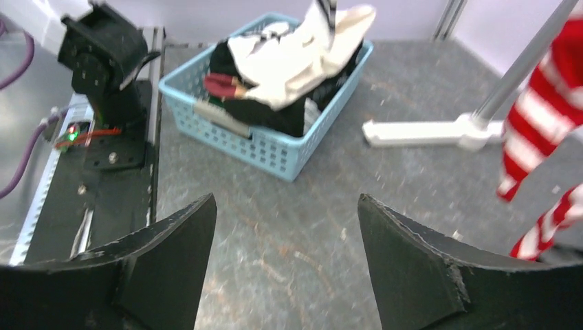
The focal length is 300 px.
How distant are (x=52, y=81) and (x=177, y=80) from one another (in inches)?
10.25

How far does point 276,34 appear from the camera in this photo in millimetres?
421

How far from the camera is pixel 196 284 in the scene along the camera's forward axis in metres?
0.12

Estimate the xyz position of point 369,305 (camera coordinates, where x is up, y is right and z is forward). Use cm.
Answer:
(-14.1, 8.0, 29.8)

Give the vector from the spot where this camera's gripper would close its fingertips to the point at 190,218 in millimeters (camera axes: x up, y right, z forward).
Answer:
(-3, -35, -40)

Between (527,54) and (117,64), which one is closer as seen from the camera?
(117,64)

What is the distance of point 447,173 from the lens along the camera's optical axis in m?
0.43

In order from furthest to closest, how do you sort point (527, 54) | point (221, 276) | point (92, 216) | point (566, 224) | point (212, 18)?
point (212, 18) > point (527, 54) > point (92, 216) > point (221, 276) > point (566, 224)

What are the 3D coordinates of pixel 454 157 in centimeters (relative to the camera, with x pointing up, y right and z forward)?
(1.3, 25.5, 45.7)

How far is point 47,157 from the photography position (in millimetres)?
381

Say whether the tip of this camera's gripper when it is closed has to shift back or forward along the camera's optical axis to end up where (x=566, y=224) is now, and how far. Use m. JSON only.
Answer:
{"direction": "forward", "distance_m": 0.035}

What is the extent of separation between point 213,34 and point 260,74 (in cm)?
38.2

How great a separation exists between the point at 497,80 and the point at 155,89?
0.69m

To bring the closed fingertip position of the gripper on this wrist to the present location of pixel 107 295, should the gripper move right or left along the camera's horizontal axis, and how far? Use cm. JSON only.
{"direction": "left", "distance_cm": 3.6}

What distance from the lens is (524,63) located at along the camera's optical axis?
1.237 feet

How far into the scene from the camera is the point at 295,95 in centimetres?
38.8

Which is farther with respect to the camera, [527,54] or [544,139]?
[527,54]

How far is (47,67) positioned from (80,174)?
0.936 ft

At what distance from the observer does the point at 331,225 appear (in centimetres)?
35.7

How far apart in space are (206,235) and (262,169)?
0.28 meters

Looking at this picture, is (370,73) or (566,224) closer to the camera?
(566,224)

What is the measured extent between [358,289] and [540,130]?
0.21 meters

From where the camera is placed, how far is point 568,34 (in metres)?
0.21

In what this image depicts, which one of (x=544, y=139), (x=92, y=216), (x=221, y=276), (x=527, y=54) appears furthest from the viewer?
(x=527, y=54)

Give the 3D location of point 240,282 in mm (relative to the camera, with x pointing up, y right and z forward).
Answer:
(-119, -50, 302)

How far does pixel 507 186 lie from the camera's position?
24.8 cm

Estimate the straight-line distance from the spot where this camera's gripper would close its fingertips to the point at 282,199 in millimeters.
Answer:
228
